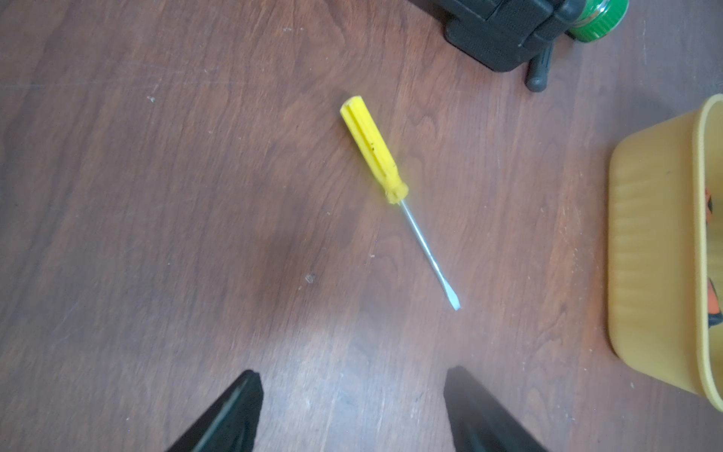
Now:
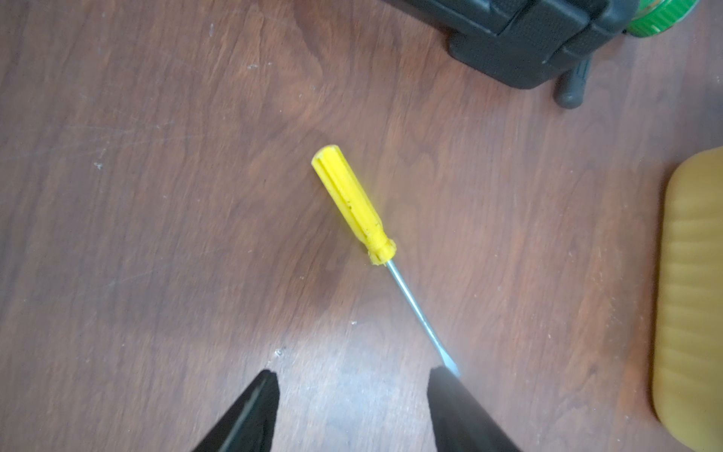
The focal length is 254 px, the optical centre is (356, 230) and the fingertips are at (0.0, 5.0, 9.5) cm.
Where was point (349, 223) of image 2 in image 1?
[370, 165]
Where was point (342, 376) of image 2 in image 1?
[363, 303]
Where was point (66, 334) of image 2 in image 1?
[115, 251]
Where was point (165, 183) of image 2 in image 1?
[210, 120]
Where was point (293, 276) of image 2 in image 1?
[321, 211]
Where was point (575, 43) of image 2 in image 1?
[543, 30]
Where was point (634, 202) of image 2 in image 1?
[587, 172]
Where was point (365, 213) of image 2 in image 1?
[385, 155]
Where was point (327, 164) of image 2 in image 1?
[355, 110]
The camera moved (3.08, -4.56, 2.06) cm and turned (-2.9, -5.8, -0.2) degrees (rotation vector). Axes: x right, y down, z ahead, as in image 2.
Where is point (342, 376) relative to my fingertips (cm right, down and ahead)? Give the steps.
Same point in image 1: (363, 303)
Lens distortion: small
Corrected for the turn = (363, 303) rotated by (2.9, 5.8, 0.2) degrees = (388, 290)
Disparity in y = 290 - 376 = -86 px
Pixels from centre = 290 - 230 = 60 px
Depth = (focal length * move down - pixels from centre * move ahead) / disparity = (254 * (-4.56) - 60 * 2.06) / (-86) = (-1158.24 - 123.6) / (-86) = -1281.84 / (-86) = 14.9 cm
Right of the camera ≈ -0.8 cm
Down from the camera ≈ 8.0 cm
From the fingertips = (right, down, depth) - fingertips = (-0.8, 8.0, 14.9) - (0.0, 5.0, 9.5) = (-0.8, 3.0, 5.4) cm
If I closed now, would that point be between the fingertips? no
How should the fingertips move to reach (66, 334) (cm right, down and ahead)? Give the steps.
Same point in image 1: (115, 251)
Lens distortion: small
Corrected for the turn = (115, 251) rotated by (2.9, 5.8, 0.2) degrees = (160, 236)
Disparity in y = 236 - 334 = -98 px
Pixels from centre = 236 - 230 = 6 px
Depth = (focal length * move down - pixels from centre * move ahead) / disparity = (254 * (-4.56) - 6 * 2.06) / (-98) = (-1158.24 - 12.36) / (-98) = -1170.6 / (-98) = 11.9 cm
Right of the camera ≈ -13.7 cm
Down from the camera ≈ 4.5 cm
From the fingertips = (right, down, depth) - fingertips = (-13.7, 4.5, 11.9) - (0.0, 5.0, 9.5) = (-13.7, -0.5, 2.4) cm
If I closed now, would that point be between the fingertips? no
